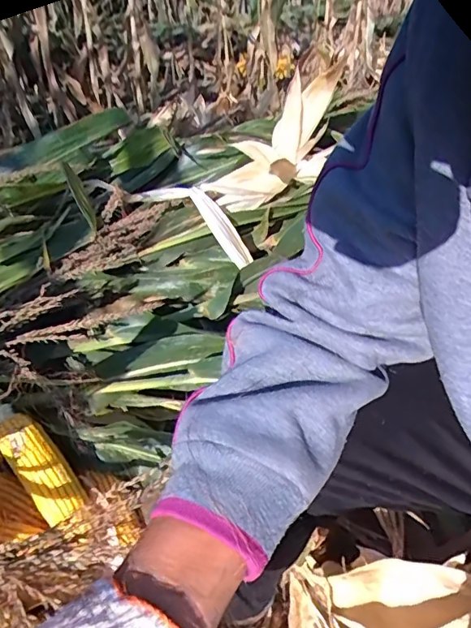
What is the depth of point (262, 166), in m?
0.904
